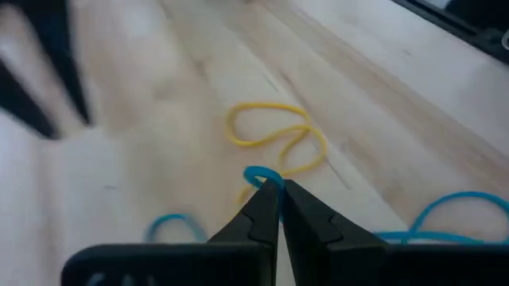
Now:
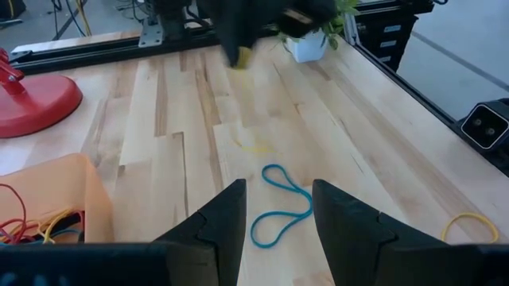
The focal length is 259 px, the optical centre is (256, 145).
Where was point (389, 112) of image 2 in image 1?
[364, 40]
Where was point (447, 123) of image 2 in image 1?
[465, 37]
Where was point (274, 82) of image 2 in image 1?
[160, 29]
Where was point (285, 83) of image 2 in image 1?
[178, 26]
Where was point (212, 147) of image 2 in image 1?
[43, 200]
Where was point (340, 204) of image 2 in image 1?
on the gripper
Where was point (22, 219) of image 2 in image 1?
out of view
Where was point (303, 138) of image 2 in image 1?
[220, 133]
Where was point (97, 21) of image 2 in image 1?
out of view
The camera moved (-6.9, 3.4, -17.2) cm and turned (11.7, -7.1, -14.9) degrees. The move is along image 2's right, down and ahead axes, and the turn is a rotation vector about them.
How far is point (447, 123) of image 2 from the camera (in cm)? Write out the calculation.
Same point in image 1: (465, 37)
Lens distortion: small
With the camera's turn undone = (465, 37) rotated by (-11.7, 7.1, 14.9) degrees = (529, 150)
Disparity in x = 529 - 447 = 82 px
Pixels from centre = 529 - 256 = 273 px
Depth = (focal length × move right - pixels from centre × move ahead) / disparity = (259 × (-6.9) - 273 × (-17.2)) / 82 = (-1787.1 - (-4695.6)) / 82 = 2908.5 / 82 = 35.5 cm
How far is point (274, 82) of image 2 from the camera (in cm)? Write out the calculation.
Same point in image 1: (160, 29)
Lens distortion: small
With the camera's turn undone = (160, 29) rotated by (-11.7, 7.1, 14.9) degrees = (223, 76)
Disparity in x = 223 - 274 = -51 px
Pixels from centre = 223 - 256 = -33 px
Depth = (focal length × move right - pixels from centre × move ahead) / disparity = (259 × (-6.9) - (-33) × (-17.2)) / (-51) = (-1787.1 - 567.6) / (-51) = -2354.7 / (-51) = 46.2 cm
